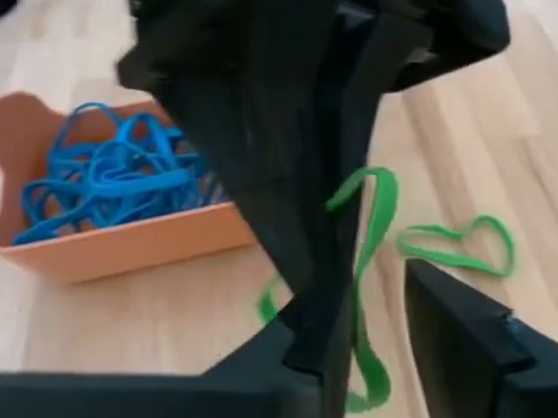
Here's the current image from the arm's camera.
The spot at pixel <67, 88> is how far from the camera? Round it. 35 centimeters
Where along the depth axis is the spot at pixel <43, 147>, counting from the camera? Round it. 28 centimeters
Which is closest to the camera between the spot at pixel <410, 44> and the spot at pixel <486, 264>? the spot at pixel <410, 44>
